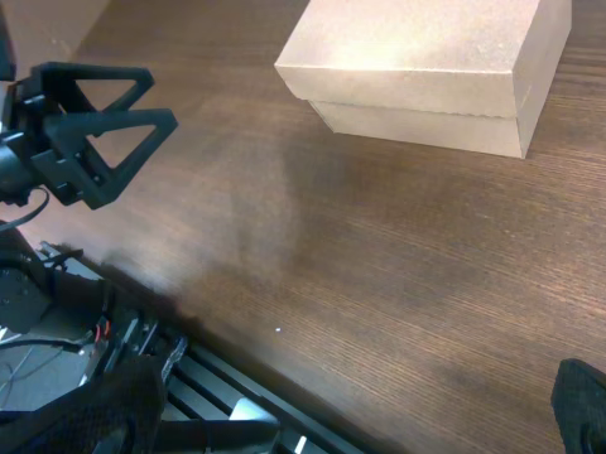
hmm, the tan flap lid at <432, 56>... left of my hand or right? right
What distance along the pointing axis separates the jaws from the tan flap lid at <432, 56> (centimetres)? 22.0 cm
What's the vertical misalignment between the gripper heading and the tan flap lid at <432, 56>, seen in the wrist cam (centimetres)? up: 6.1 cm
